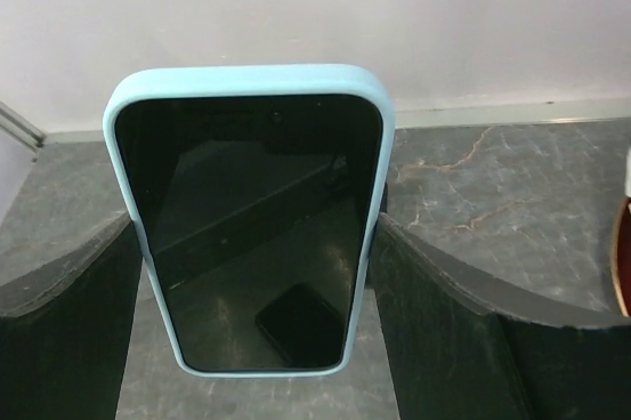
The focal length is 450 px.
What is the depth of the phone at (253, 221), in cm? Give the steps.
Real size ~ 7.3 cm
Edge pixels: (133, 223), (376, 219)
Apparent size = sqrt((376 - 133)**2 + (223 - 219)**2) = 243 px
Distance = focal length * real size / apparent size = 450 * 7.3 / 243 = 13.5 cm
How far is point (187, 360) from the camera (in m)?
0.187
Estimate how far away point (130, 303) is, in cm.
13.0
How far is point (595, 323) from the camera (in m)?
0.056
